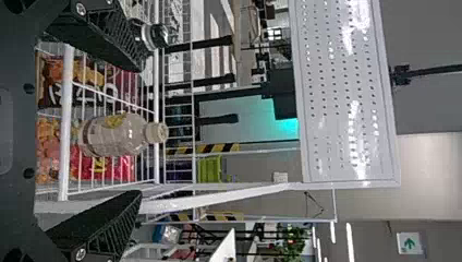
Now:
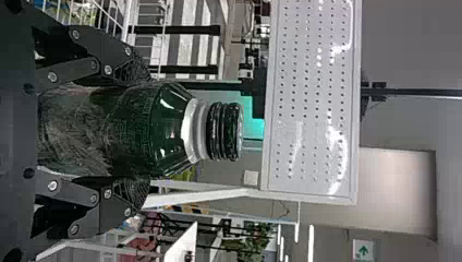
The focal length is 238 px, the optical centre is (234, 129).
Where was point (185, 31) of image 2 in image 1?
[199, 45]
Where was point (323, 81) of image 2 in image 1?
[349, 70]
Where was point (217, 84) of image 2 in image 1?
[237, 91]
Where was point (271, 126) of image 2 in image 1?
[305, 121]
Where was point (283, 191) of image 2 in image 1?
[326, 181]
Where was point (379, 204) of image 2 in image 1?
[420, 192]
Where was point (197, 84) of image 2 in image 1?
[217, 94]
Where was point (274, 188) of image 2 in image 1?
[316, 179]
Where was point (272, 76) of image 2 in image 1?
[299, 73]
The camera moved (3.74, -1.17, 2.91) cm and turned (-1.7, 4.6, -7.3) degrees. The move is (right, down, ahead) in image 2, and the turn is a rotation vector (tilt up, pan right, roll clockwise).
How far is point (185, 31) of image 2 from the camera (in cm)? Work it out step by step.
In image 1: (199, 45)
Lens distortion: small
Without the rotation = (199, 45) rotated by (1.7, -4.6, 7.3) degrees = (191, 31)
Shift in x = 191 - 185 = 6 px, too small to triangulate
Estimated depth ≈ 179.3 cm
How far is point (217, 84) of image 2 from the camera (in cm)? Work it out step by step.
In image 1: (237, 91)
Lens distortion: small
Without the rotation = (237, 91) rotated by (1.7, -4.6, 7.3) degrees = (223, 83)
Shift in x = 223 - 217 = 6 px, too small to triangulate
Estimated depth ≈ 145.9 cm
